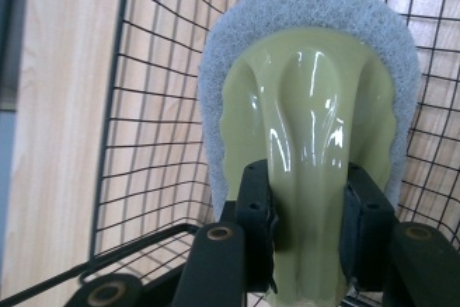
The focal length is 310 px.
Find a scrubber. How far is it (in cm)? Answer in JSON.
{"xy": [309, 76], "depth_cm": 8.5}
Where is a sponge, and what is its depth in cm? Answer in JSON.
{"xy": [257, 17], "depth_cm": 9.7}
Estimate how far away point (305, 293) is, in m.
0.092
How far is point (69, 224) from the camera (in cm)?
27.5
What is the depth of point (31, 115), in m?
0.280
